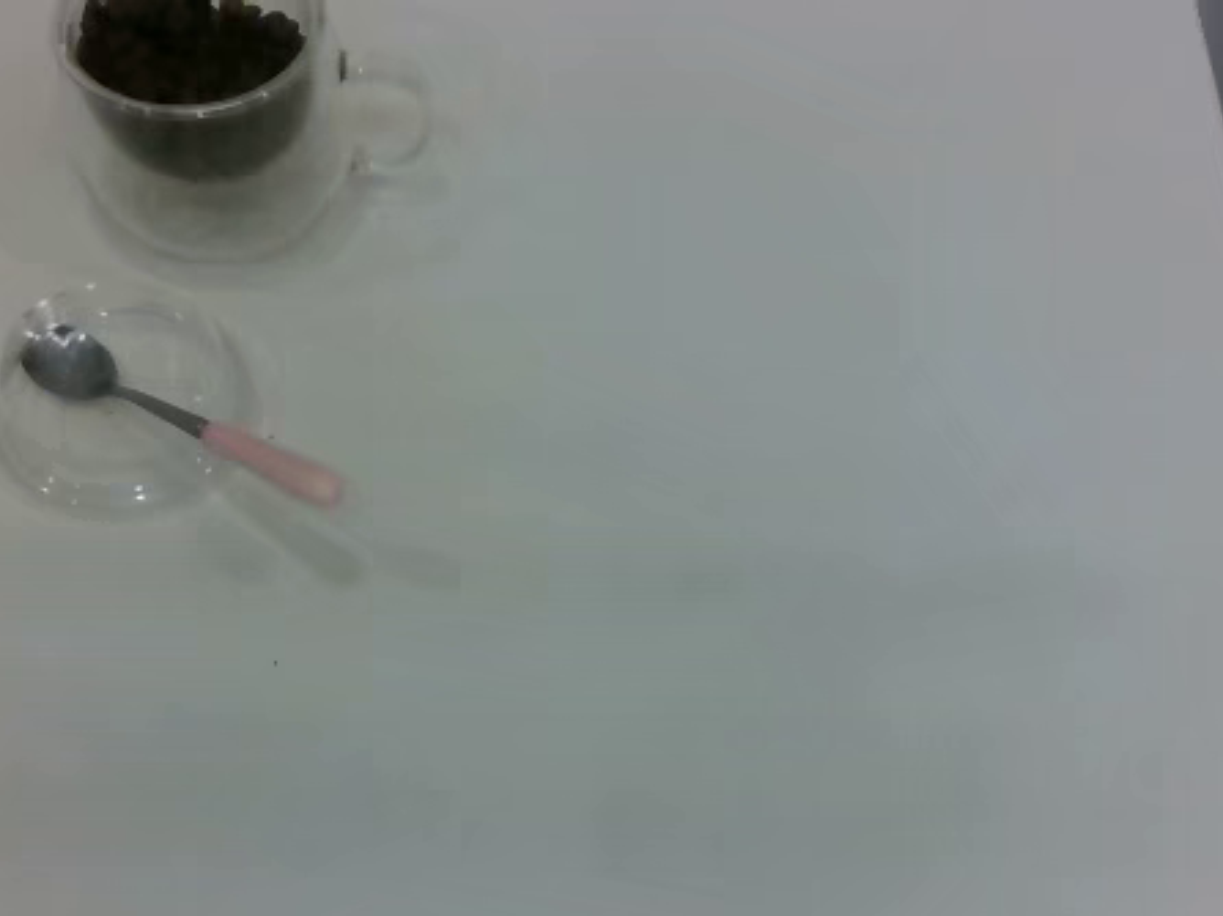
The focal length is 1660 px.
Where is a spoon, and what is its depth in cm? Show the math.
Pixel: (64, 357)
Endpoints: (29, 343), (341, 498)
Size in the image = √((341 − 29)² + (498 − 343)²) = 348 px
Real size ≈ 11.8 cm
Depth = focal length × real size ÷ size in the image = 1660 × 11.8 ÷ 348 = 56.3 cm
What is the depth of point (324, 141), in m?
0.602
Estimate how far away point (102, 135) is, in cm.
59.7
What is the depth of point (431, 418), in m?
0.550
